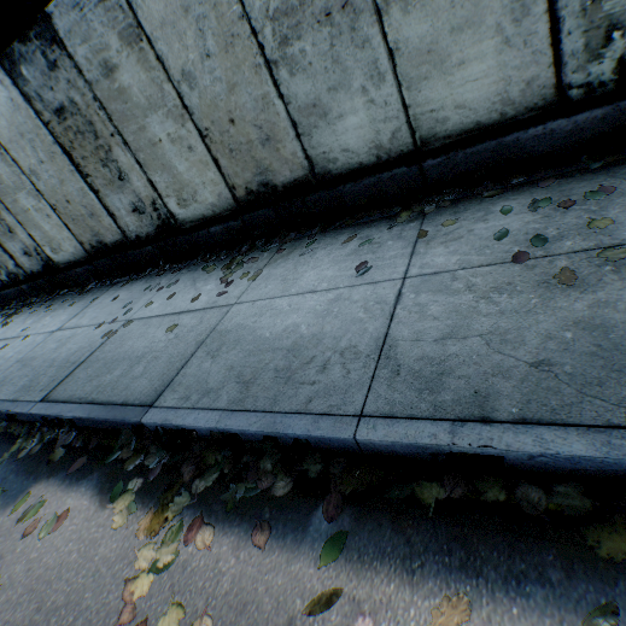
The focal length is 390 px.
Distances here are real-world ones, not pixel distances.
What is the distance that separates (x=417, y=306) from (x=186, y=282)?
3.56 metres

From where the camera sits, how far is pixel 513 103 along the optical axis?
333 centimetres

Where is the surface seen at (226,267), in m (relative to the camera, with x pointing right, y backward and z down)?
(-1.14, -4.98, -0.61)

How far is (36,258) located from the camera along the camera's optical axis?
772 centimetres

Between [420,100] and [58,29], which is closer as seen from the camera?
[420,100]

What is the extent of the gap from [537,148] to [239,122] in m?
3.09

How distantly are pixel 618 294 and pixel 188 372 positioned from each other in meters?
3.01

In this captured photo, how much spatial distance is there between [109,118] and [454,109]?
4300 mm

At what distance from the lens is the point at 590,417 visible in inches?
65.0

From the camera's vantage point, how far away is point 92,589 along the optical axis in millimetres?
2233

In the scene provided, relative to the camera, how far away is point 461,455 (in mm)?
1828

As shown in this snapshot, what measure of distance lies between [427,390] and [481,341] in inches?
17.3

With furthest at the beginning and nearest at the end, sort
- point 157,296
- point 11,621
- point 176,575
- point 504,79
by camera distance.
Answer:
point 157,296
point 504,79
point 11,621
point 176,575

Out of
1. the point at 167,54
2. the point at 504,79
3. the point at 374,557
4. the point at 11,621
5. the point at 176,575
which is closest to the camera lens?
the point at 374,557

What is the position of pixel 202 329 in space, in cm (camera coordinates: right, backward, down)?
(-112, -386, 16)

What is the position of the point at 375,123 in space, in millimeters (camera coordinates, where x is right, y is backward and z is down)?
(631, -3828, -1932)

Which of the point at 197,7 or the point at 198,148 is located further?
the point at 198,148

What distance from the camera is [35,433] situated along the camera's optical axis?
3.97m

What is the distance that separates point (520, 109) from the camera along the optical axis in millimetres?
3341

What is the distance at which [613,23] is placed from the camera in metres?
2.80

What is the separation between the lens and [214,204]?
5.22 m

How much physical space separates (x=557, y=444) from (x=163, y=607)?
2.00m

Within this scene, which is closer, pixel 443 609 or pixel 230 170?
pixel 443 609
